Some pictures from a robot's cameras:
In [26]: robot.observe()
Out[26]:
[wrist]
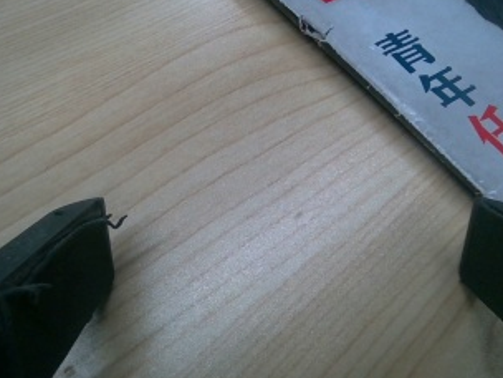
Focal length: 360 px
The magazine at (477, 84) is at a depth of 118 mm.
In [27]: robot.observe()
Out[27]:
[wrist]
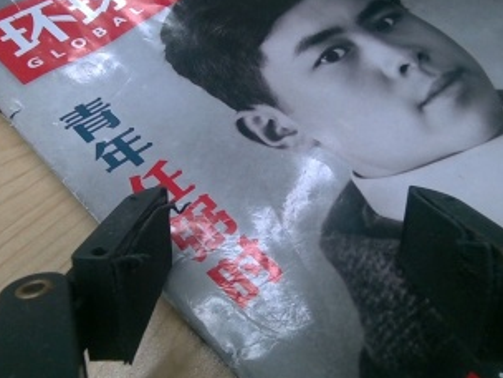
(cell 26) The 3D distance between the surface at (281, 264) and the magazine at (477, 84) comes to 89 mm.
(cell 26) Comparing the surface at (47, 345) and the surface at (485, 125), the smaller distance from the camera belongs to the surface at (47, 345).
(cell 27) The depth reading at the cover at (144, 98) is 137 mm.
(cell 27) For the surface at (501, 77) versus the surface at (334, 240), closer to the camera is the surface at (334, 240).
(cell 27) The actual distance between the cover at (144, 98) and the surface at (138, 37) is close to 35 mm.
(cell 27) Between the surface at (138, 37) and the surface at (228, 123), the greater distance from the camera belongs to the surface at (138, 37).
